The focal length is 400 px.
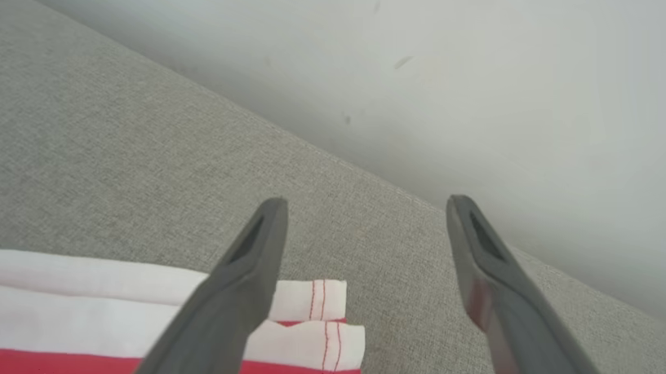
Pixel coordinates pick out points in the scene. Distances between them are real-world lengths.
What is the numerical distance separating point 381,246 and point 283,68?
222 mm

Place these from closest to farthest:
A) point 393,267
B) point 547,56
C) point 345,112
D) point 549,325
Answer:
point 549,325 < point 393,267 < point 547,56 < point 345,112

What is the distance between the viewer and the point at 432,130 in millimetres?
347

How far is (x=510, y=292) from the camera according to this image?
74 mm

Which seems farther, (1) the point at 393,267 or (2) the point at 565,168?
(2) the point at 565,168

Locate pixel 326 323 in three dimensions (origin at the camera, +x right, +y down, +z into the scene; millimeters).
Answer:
(-3, 63, 184)

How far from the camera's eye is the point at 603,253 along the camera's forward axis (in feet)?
1.150

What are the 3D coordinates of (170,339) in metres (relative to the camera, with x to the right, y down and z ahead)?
(-0.026, 0.025, 0.068)

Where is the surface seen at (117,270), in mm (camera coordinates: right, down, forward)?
(-94, 37, 187)

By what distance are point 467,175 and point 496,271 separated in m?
0.299

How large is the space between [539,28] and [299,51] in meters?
0.195

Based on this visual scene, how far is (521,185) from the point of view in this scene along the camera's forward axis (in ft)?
1.120

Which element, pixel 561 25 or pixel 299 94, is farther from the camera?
pixel 299 94

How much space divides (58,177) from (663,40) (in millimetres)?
339

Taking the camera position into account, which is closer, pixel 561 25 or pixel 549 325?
pixel 549 325

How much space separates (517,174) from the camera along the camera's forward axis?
1.103ft

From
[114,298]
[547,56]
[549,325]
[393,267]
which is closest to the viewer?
[549,325]

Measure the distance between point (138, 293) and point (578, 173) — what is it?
0.314 metres

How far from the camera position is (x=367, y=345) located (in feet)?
0.611

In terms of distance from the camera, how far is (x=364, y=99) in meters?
0.359

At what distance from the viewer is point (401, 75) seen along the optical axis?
0.322 m

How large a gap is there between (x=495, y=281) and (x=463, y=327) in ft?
0.455

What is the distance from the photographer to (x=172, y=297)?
18.1 centimetres
